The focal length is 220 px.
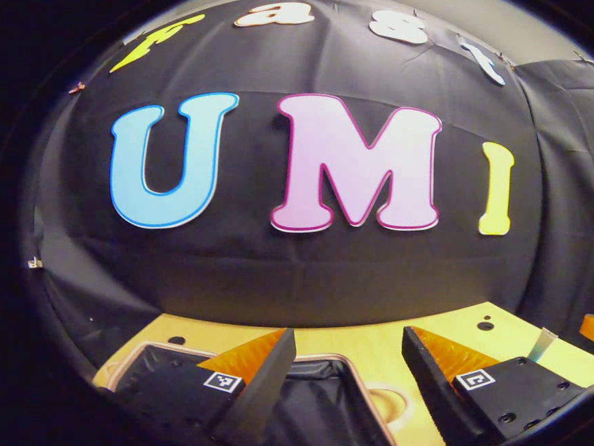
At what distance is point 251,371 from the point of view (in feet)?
0.264

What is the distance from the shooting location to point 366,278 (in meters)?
0.457

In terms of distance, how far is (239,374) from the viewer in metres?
0.076

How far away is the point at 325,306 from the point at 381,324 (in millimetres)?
197

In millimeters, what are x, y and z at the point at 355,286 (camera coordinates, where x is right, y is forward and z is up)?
(126, 465, -162)

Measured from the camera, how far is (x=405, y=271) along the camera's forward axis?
1.477 ft

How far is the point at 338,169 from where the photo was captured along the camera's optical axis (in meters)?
0.391

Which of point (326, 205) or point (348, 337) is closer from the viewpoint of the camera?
point (326, 205)

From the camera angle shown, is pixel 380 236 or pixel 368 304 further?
pixel 368 304

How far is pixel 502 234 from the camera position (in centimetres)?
41.8

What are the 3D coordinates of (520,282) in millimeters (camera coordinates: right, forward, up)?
(764, 443, -241)

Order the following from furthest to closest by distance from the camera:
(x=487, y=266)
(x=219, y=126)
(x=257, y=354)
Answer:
(x=487, y=266) > (x=219, y=126) > (x=257, y=354)

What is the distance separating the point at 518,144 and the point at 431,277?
1.900ft

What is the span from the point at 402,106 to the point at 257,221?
0.407m

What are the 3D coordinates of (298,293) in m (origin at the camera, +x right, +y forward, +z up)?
(-0.003, 0.477, -0.177)

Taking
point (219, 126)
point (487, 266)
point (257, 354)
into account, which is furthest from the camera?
point (487, 266)

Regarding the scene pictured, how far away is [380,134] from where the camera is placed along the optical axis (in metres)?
0.379

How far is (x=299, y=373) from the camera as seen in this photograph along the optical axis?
0.328m

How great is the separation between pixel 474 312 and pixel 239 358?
731 mm

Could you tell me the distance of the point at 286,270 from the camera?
1.487 feet

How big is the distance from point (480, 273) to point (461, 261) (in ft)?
0.356

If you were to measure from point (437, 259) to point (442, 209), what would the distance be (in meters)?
0.139

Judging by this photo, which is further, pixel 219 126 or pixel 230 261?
pixel 230 261
